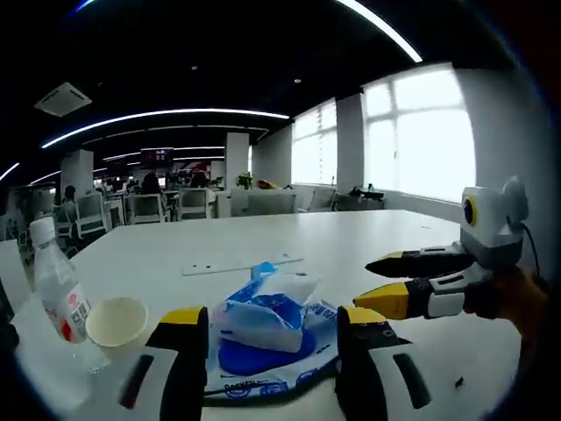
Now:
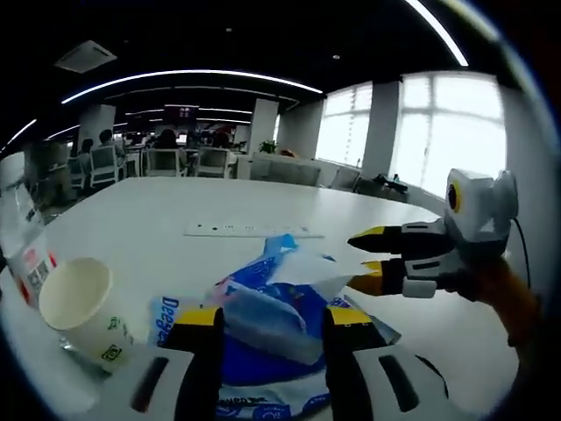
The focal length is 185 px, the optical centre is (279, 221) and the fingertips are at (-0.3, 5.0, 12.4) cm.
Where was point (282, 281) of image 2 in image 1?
[263, 294]
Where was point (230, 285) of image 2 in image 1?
[228, 303]
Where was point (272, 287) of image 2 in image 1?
[255, 298]
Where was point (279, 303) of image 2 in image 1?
[262, 308]
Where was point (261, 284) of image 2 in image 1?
[248, 299]
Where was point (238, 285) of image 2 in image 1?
[233, 301]
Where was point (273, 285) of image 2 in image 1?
[256, 297]
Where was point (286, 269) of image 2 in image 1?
[266, 286]
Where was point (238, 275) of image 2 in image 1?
[234, 297]
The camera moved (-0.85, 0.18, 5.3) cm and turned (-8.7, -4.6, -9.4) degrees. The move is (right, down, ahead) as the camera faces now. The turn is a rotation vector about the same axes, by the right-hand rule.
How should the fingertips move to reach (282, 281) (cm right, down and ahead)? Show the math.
Match in image 1: (263, 294)
Lens distortion: too large to triangulate
Estimated depth ~ 13.4 cm
Right of the camera ~ 0.3 cm
Down from the camera ~ 4.5 cm
From the fingertips = (right, down, depth) - fingertips = (0.3, 4.5, 13.4) - (-0.3, 5.0, 12.4) = (0.6, -0.5, 1.0) cm
If I closed now, would that point be between the fingertips? maybe
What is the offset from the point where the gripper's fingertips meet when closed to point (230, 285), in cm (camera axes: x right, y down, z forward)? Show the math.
Match in image 1: (228, 303)
Lens distortion: too large to triangulate
Estimated depth ~ 13.5 cm
Right of the camera ~ -3.8 cm
Down from the camera ~ 5.0 cm
From the fingertips = (right, down, depth) - fingertips = (-3.8, 5.0, 13.5) - (-0.3, 5.0, 12.4) = (-3.5, 0.0, 1.1) cm
If I closed now, would that point be between the fingertips? maybe
